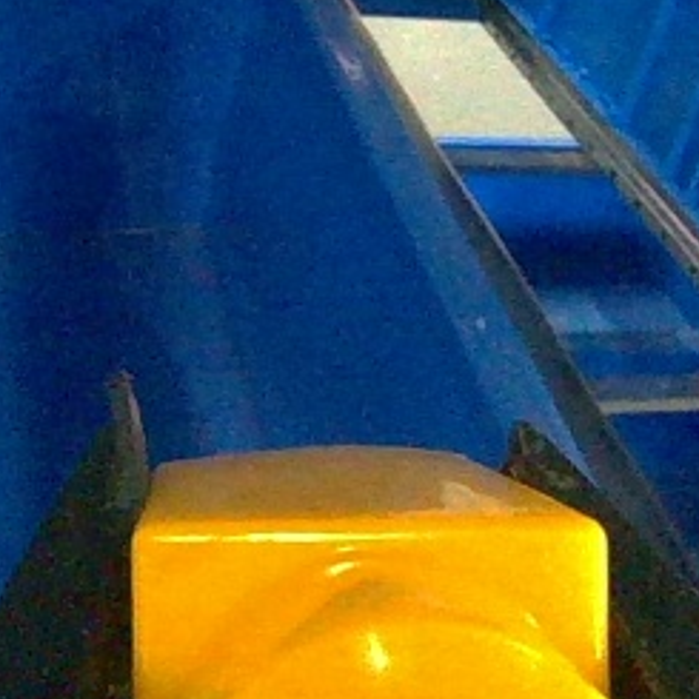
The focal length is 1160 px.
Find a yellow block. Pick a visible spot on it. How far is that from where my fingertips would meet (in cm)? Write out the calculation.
Where the fingertips would meet: at (313, 473), depth ≈ 10.0 cm
Yellow block: at (375, 623), depth ≈ 6.6 cm
Ahead = object depth - fingertip depth = 6.6 - 10.0 = -3.4 cm
Right of the fingertips ≈ 0.1 cm
Down from the fingertips ≈ 0.1 cm
Total distance = sqrt(ahead^2 + right^2 + down^2) = sqrt((-3.4)^2 + 0.1^2 + 0.1^2) = 3.4 cm
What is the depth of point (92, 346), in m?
0.532
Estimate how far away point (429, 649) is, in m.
0.064
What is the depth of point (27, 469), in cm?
47.6
